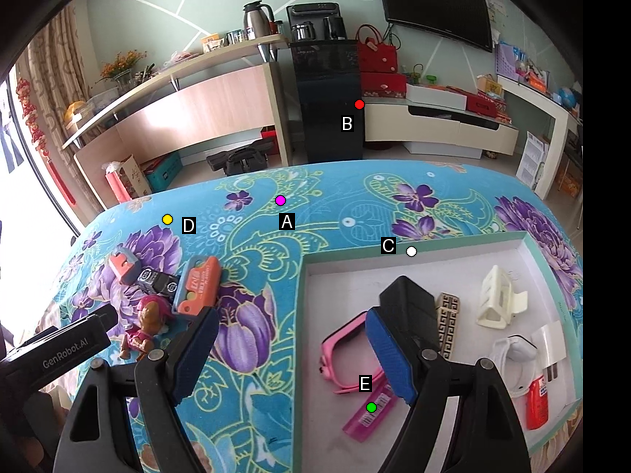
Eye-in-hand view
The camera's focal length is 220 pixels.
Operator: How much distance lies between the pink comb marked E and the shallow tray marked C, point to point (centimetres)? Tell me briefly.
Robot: Straight line: 14.1 cm.
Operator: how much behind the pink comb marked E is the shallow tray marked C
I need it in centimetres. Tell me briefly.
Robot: Just about 7.2 cm.
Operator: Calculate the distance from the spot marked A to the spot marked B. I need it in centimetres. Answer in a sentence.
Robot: It's about 99.3 cm.
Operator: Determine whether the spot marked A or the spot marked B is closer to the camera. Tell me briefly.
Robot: Should be the spot marked A.
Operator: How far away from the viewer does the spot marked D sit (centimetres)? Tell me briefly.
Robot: Estimated at 32.0 cm.
